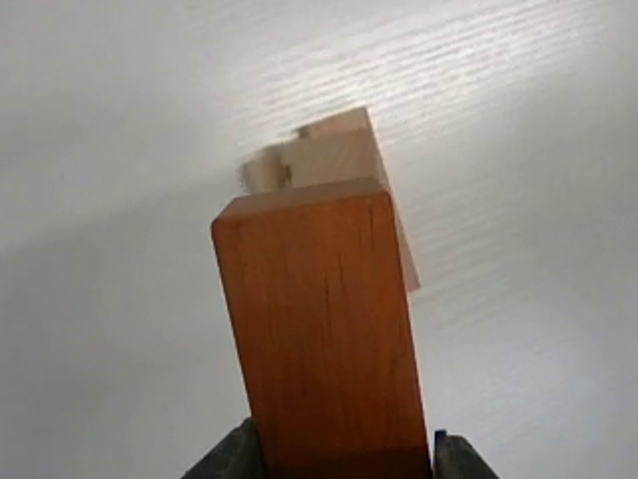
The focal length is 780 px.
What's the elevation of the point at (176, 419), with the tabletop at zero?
0.00 m
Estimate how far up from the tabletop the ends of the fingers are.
0.18 m
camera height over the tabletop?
0.32 m
